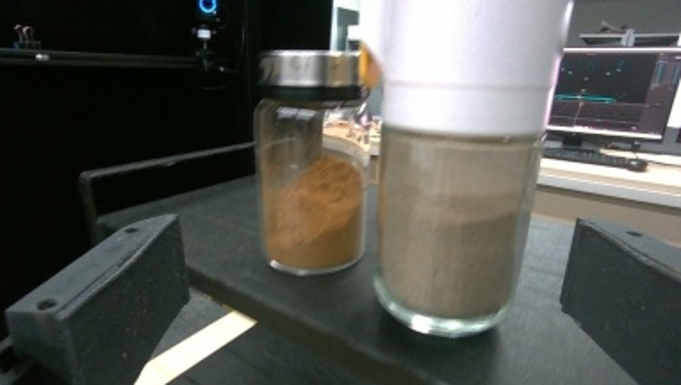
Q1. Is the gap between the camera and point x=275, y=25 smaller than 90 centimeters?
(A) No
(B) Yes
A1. (A) No

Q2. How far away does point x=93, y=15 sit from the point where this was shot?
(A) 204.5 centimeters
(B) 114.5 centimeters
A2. (B) 114.5 centimeters

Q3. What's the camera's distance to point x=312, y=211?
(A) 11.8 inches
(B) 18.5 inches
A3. (A) 11.8 inches

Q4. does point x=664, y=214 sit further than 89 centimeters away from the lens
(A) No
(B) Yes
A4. (B) Yes

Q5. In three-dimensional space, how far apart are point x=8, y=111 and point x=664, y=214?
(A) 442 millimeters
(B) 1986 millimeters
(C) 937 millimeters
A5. (B) 1986 millimeters

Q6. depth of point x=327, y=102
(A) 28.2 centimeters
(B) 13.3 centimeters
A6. (A) 28.2 centimeters

